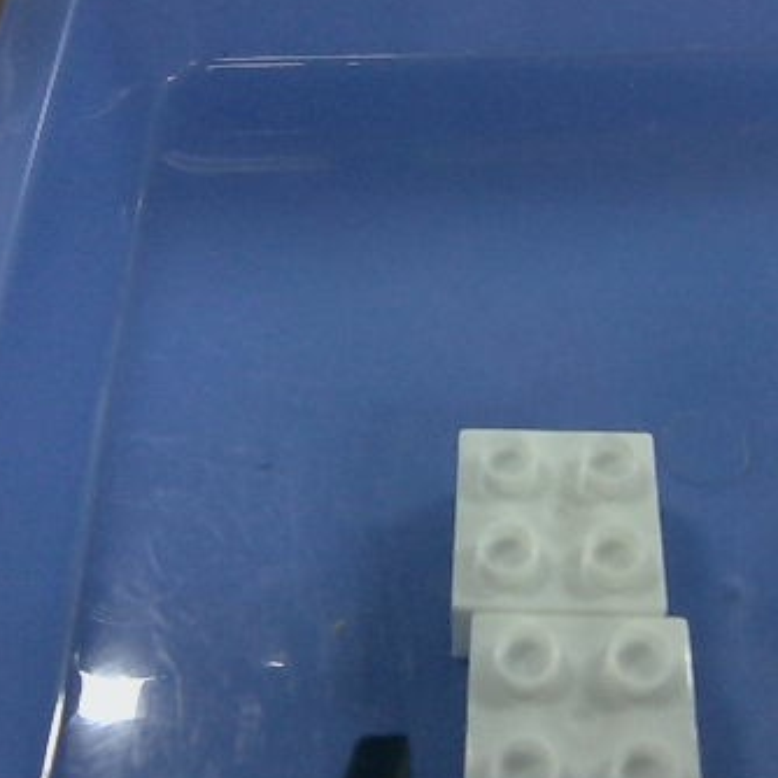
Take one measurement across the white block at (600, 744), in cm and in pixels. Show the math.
True span ≈ 3.1 cm
Edges: (466, 742), (696, 746)
Span in pixels = √((696 - 466)² + (746 - 742)²) = 230 px
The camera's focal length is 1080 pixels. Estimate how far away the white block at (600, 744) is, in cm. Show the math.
Distance = focal length × true span / span in pixels = 1080 × 3.1 / 230 = 14.6 cm
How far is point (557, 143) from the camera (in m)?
0.248
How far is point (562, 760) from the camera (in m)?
0.146
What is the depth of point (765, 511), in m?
0.193
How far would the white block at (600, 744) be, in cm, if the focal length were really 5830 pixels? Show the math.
Distance = focal length × true span / span in pixels = 5830 × 3.1 / 230 = 78.6 cm
